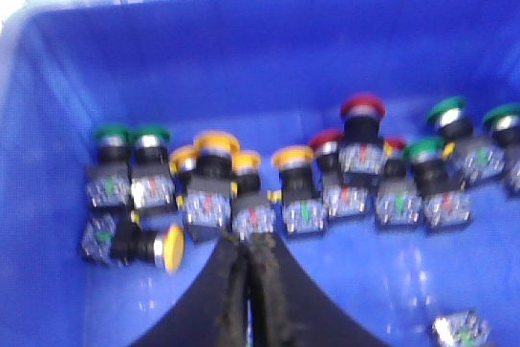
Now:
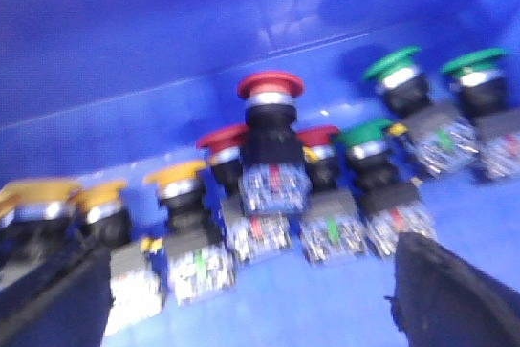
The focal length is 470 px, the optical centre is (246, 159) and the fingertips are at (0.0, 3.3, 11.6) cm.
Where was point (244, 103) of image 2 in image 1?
[343, 120]
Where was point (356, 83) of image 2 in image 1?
[420, 126]
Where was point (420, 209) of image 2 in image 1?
[464, 197]
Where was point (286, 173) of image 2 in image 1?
[371, 152]
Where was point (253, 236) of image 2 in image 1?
[342, 199]
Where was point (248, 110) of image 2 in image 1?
[346, 121]
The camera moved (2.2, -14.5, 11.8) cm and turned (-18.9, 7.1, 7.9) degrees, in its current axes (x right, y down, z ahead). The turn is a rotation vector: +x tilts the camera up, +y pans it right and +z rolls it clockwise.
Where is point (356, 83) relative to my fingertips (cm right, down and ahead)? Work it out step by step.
Match in image 1: (420, 126)
Lens distortion: small
Without the rotation = (420, 126) rotated by (18.9, -7.1, -7.9) degrees = (351, -57)
Shift in y = -57 - 83 = -140 px
Pixels from centre = -57 - 159 = -216 px
Depth = (focal length * move down - pixels from centre * move ahead) / shift = (470 * (-14.5) - (-216) * 11.8) / (-140) = (-6815 - (-2548.8)) / (-140) = -4266.2 / (-140) = 30.5 cm
Right of the camera = (x - centre x) * depth / focal length = (356 - 246) * 30.5 / 470 = 7.1 cm
Down from the camera = (y - centre y) * depth / focal length = (83 - 159) * 30.5 / 470 = -4.9 cm
Offset = (right, down, depth) - fingertips = (7.1, -4.9, 30.5) - (0.0, 3.3, 11.6) = (7.1, -8.2, 18.9) cm
Between the fingers? no
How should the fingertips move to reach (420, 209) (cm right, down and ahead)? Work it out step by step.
Match in image 1: (464, 197)
Lens distortion: small
Without the rotation = (464, 197) rotated by (18.9, -7.1, -7.9) degrees = (396, 15)
Shift in y = 15 - 209 = -194 px
Pixels from centre = 15 - 159 = -144 px
Depth = (focal length * move down - pixels from centre * move ahead) / shift = (470 * (-14.5) - (-144) * 11.8) / (-194) = (-6815 - (-1699.2)) / (-194) = -5115.8 / (-194) = 26.4 cm
Right of the camera = (x - centre x) * depth / focal length = (420 - 246) * 26.4 / 470 = 9.8 cm
Down from the camera = (y - centre y) * depth / focal length = (209 - 159) * 26.4 / 470 = 2.8 cm
Offset = (right, down, depth) - fingertips = (9.8, 2.8, 26.4) - (0.0, 3.3, 11.6) = (9.8, -0.5, 14.8) cm
Between the fingers? no
